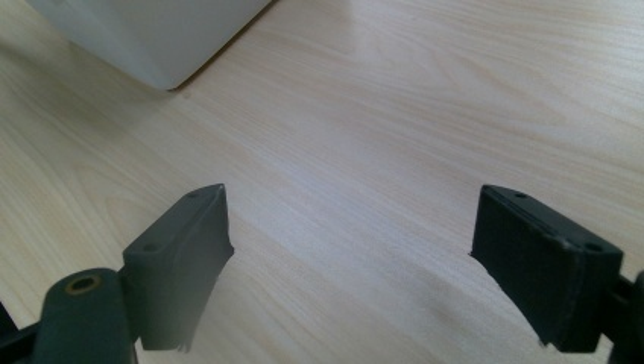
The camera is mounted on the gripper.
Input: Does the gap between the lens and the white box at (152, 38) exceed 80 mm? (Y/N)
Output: Y.
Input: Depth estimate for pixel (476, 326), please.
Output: 130 mm.
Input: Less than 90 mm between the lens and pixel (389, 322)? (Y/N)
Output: N.
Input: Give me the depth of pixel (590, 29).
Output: 189 mm.
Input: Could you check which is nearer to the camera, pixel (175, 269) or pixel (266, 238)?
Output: Pixel (175, 269).
